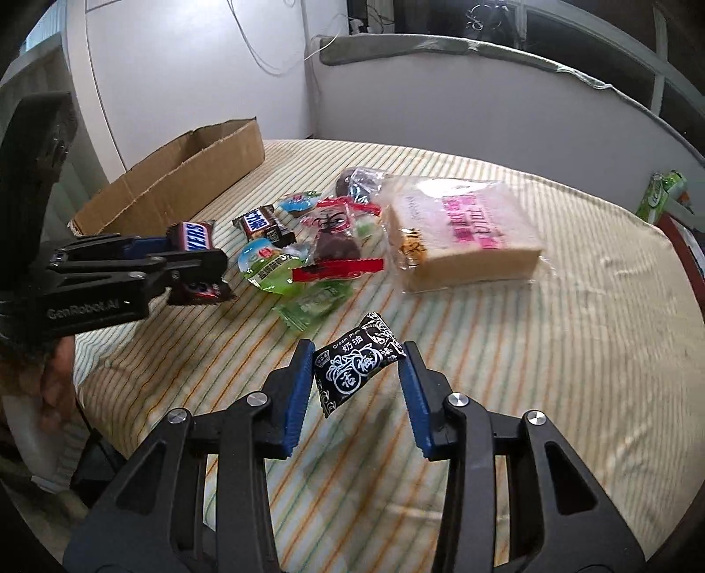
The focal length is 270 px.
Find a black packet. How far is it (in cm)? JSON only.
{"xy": [343, 365], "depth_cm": 10.4}
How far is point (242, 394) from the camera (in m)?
0.128
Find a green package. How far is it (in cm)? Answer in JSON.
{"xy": [321, 297], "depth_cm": 16.5}
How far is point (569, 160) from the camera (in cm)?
51.2
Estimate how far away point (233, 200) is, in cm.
26.8
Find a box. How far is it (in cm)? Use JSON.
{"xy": [170, 186], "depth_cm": 20.9}
